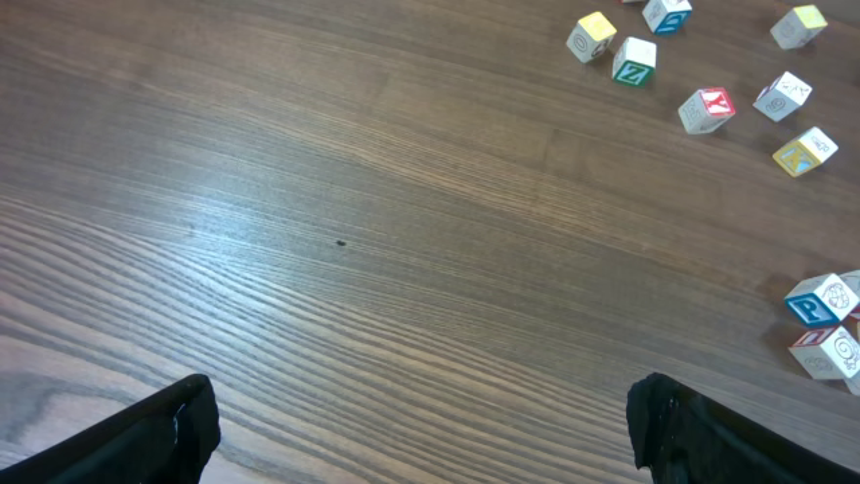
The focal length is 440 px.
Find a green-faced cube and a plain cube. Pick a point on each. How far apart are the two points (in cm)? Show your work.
Green-faced cube: pixel (634, 65), depth ≈ 41.9 cm
Plain cube: pixel (784, 96), depth ≈ 42.5 cm
Gap in the image plane ≈ 15.3 cm
Depth gap = 42.5 - 41.9 = 0.6 cm
Distance = sqrt(gap in the image plane^2 + depth gap^2) = sqrt(15.3^2 + 0.6^2) = 15.3 cm
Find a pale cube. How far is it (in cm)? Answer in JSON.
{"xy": [801, 24], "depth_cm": 46.5}
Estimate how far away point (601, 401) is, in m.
0.331
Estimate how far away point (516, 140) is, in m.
0.404
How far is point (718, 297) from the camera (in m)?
0.372
